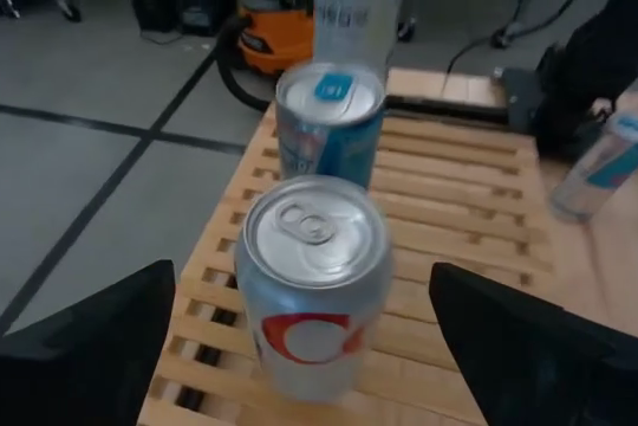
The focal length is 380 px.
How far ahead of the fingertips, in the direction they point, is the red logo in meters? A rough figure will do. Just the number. 0.02
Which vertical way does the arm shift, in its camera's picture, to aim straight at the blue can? up
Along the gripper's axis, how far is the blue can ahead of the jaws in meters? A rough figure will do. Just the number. 0.08
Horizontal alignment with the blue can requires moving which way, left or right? right
